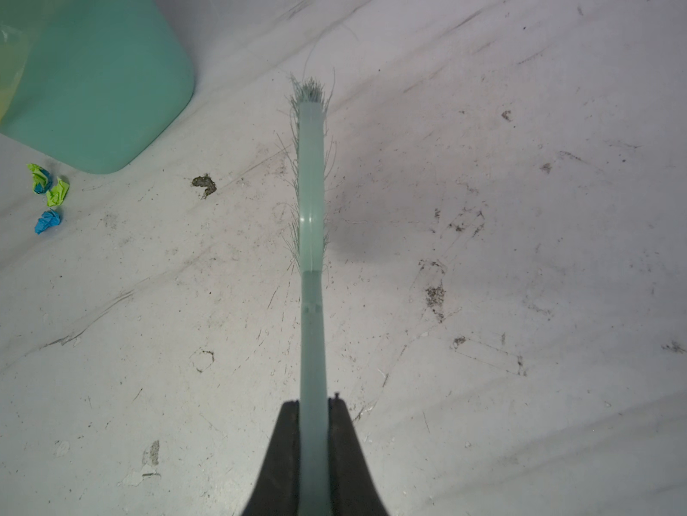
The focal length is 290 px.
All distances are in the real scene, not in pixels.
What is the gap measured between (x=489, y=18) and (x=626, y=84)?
13.1 cm

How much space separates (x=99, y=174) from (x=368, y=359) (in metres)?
0.369

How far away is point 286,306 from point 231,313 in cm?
5.5

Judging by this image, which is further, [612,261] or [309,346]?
[612,261]

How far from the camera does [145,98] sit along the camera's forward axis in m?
0.275

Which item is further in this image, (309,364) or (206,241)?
(206,241)

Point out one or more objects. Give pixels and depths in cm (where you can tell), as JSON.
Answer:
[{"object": "table", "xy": [529, 268], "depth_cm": 25.0}, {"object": "brush", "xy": [311, 179]}, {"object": "bin", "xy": [104, 89], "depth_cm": 24.0}]

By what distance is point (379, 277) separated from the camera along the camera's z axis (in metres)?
0.260

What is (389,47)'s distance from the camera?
30.7 centimetres

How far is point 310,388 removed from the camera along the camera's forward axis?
86 millimetres

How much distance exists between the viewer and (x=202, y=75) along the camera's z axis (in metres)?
0.331

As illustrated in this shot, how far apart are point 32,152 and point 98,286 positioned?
22.8cm

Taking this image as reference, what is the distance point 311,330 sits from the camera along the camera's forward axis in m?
0.101

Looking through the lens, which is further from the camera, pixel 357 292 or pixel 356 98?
pixel 356 98

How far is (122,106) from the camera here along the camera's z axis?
0.262 m

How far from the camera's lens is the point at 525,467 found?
0.223 m

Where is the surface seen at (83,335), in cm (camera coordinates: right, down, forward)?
(-27.4, 7.7, 27.8)

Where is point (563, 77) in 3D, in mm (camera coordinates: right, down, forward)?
(195, -152, 280)
